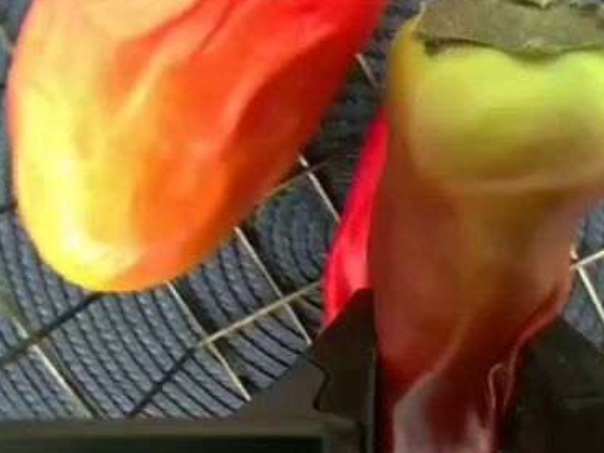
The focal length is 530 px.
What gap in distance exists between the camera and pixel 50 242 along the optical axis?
0.101 metres

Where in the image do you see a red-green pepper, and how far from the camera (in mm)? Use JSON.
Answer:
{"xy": [491, 204], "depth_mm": 59}

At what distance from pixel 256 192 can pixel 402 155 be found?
4.6cm

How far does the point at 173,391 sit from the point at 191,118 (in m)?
0.104

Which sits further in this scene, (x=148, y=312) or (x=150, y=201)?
(x=148, y=312)

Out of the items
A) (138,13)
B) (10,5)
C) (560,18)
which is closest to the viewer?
(560,18)

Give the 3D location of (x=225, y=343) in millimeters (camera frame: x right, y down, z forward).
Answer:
(-21, 34, 157)

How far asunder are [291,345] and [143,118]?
8.5cm

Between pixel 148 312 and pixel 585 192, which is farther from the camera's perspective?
pixel 148 312

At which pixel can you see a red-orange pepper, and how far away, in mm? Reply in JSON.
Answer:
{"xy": [189, 79], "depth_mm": 86}

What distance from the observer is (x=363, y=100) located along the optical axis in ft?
0.432

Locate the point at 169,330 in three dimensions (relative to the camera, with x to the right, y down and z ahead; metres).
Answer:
(-0.038, 0.030, 0.160)

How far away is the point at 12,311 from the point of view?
0.551 ft

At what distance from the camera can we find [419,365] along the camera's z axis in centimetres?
7.5

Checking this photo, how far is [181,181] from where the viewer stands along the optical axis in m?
0.093

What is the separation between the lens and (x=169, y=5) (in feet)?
0.266

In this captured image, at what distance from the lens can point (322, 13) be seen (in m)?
0.083

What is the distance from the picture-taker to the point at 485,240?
2.48 inches

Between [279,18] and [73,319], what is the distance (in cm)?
12.0
